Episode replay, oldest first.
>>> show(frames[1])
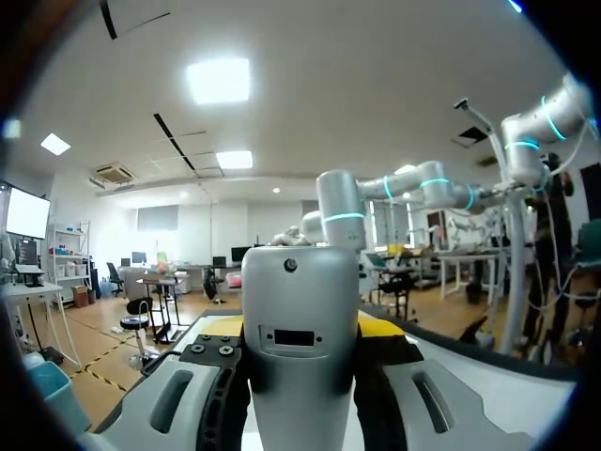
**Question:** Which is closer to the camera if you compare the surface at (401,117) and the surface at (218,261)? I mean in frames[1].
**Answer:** The surface at (401,117)

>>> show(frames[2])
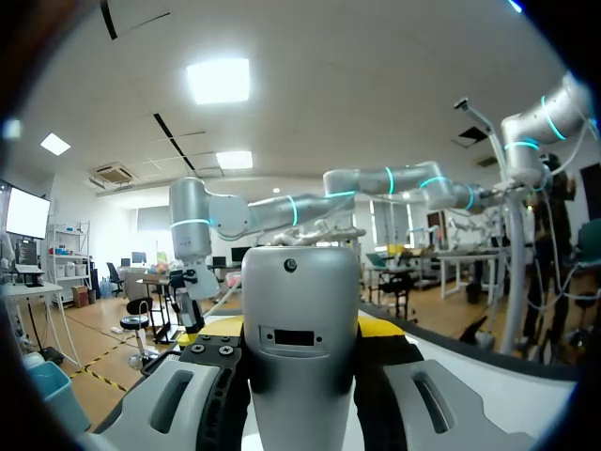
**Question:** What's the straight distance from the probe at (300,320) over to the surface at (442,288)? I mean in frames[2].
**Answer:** About 3.61 m

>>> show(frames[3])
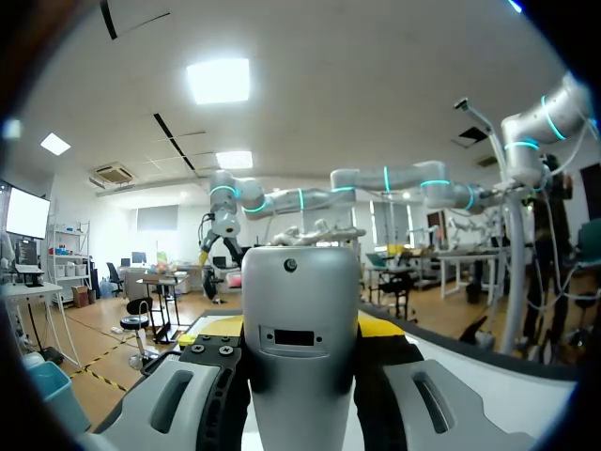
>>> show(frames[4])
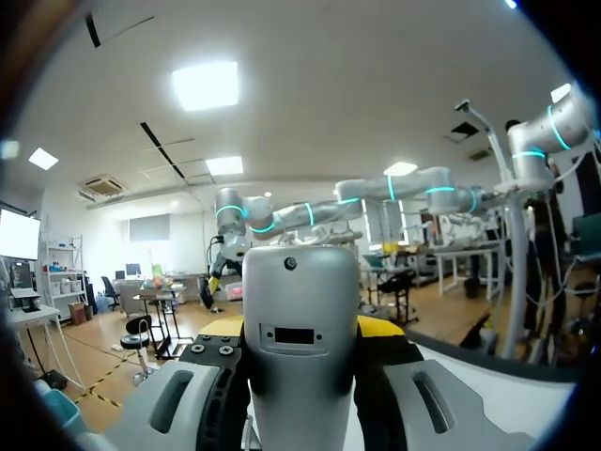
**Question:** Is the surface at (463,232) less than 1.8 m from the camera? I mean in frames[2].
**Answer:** No

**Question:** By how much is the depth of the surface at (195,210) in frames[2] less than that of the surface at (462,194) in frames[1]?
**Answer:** 0.23 m

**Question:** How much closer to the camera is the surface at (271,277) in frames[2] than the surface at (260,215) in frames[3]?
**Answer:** 0.71 m

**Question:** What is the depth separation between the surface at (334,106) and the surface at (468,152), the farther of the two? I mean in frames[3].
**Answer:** About 0.66 m

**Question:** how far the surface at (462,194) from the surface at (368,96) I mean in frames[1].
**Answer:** About 1.80 m

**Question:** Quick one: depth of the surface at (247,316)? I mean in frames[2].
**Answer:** About 0.08 m

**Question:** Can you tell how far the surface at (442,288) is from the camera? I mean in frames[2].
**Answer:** About 2.68 m

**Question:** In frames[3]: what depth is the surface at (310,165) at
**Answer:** About 3.72 m

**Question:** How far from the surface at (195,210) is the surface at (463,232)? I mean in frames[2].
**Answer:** About 4.10 m

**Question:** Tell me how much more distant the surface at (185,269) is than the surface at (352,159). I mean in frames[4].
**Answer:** About 0.73 m

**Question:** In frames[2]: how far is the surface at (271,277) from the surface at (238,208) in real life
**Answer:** About 0.48 m

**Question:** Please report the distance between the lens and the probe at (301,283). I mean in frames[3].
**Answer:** About 0.07 m

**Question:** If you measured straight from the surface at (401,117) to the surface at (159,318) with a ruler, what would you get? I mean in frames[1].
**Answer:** About 4.35 m

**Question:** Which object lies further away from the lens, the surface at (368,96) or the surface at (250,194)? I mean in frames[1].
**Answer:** The surface at (250,194)

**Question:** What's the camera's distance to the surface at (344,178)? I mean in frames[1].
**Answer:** About 0.43 m

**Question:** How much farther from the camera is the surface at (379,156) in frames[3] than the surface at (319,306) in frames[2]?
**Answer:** 3.23 m

